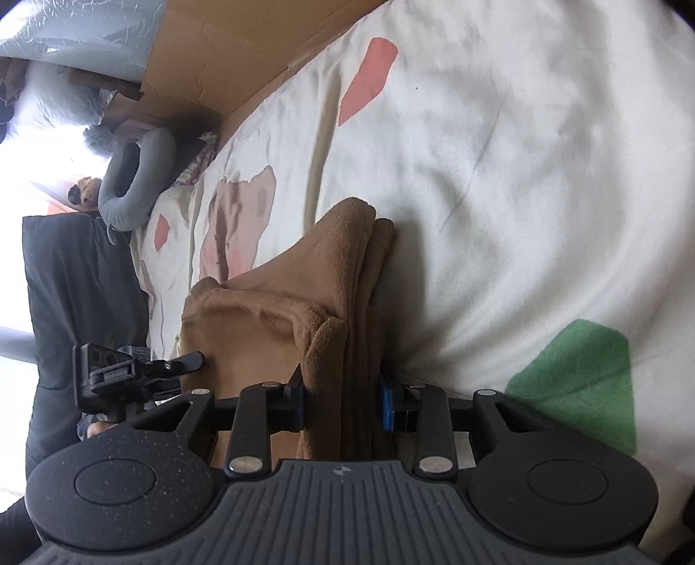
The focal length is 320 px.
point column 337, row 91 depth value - 22.7 cm
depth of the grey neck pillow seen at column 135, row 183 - 57.4 cm
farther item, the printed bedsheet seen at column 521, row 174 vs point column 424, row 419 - The printed bedsheet seen at column 521, row 174
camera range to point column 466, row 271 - 12.5 cm
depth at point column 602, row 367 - 7.4 cm
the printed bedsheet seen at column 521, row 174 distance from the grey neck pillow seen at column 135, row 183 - 74.1 cm
